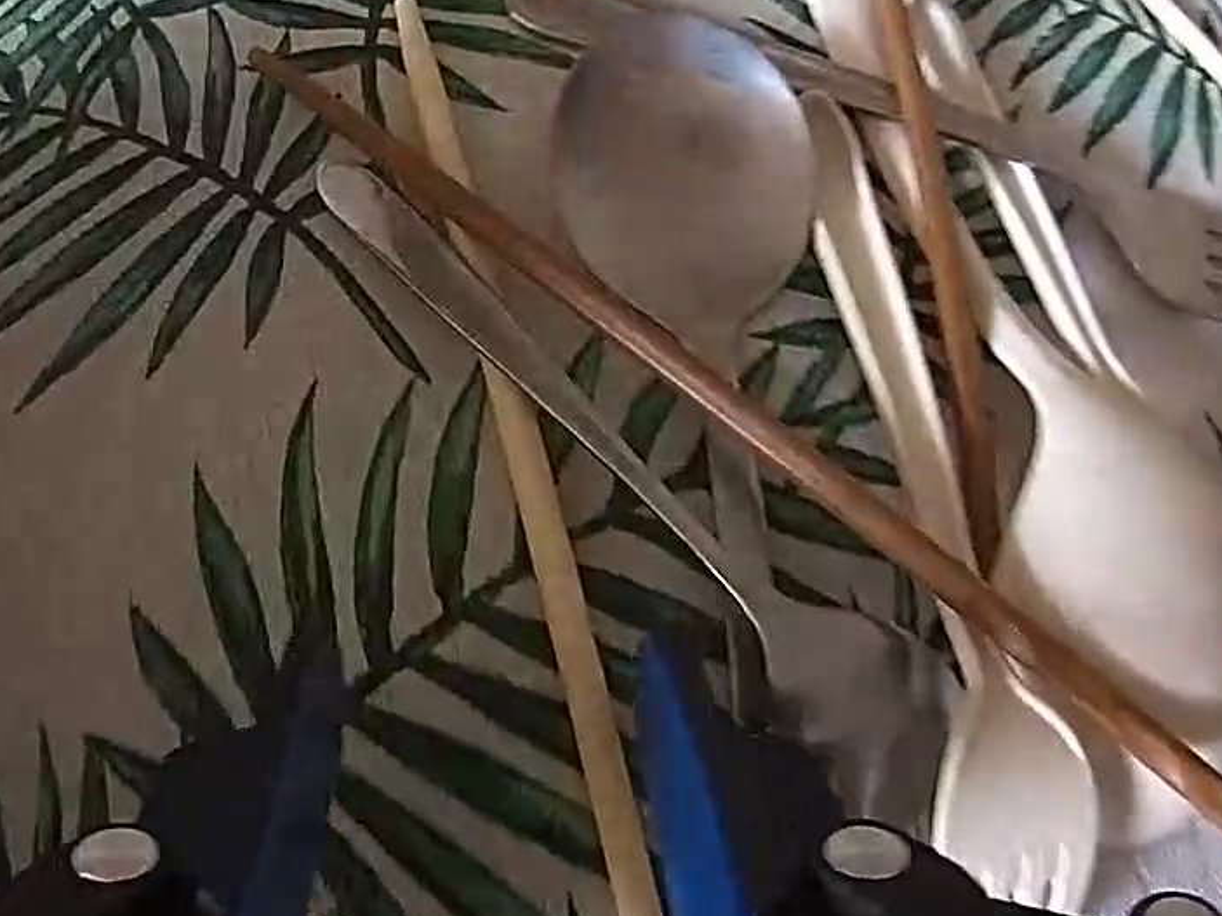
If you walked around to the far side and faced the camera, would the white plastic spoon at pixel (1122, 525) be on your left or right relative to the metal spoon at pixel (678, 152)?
left
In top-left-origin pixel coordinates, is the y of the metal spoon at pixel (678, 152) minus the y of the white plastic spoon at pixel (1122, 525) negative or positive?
negative
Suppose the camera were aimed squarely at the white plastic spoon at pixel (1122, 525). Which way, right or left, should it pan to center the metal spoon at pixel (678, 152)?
left
